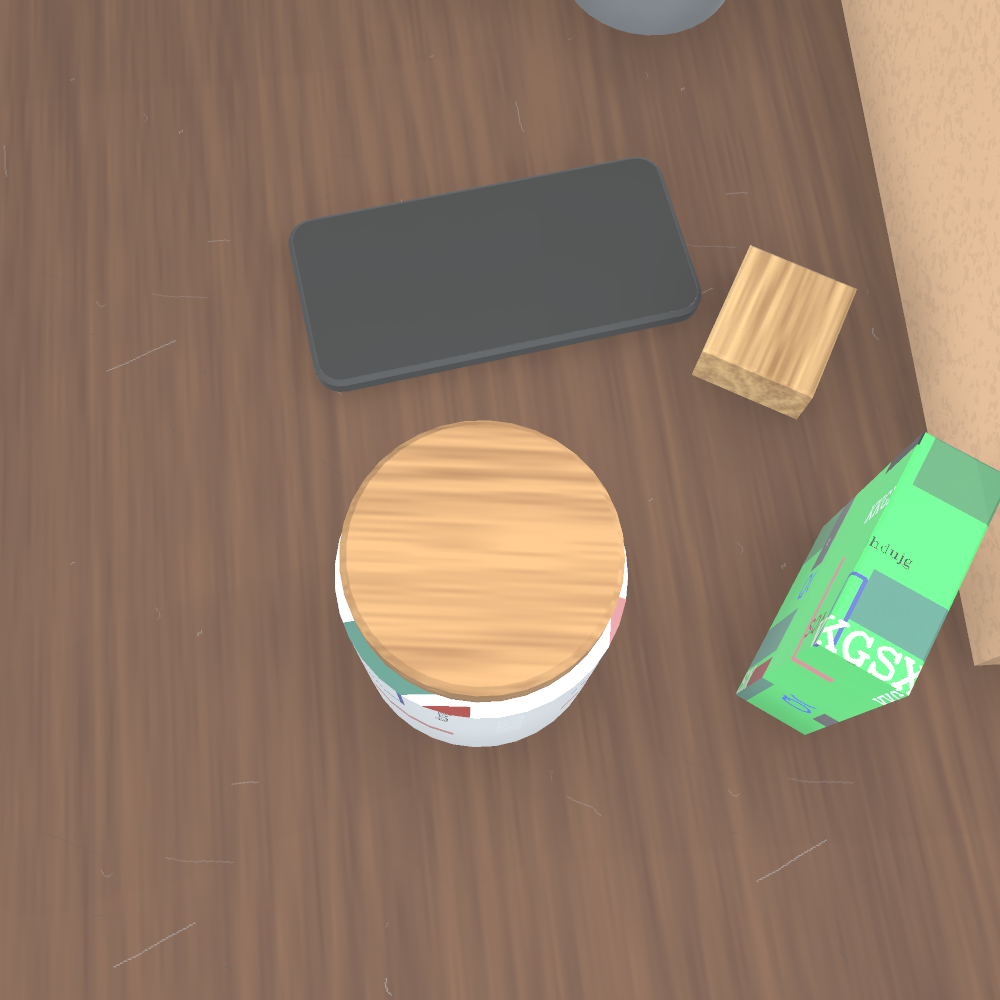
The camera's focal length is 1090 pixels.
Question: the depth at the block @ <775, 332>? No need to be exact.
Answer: About 39 centimeters

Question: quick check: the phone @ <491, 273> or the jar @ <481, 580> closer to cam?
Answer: The jar

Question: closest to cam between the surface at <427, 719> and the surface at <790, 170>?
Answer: The surface at <427, 719>

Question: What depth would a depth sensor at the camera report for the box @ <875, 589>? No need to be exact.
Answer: About 29 centimeters

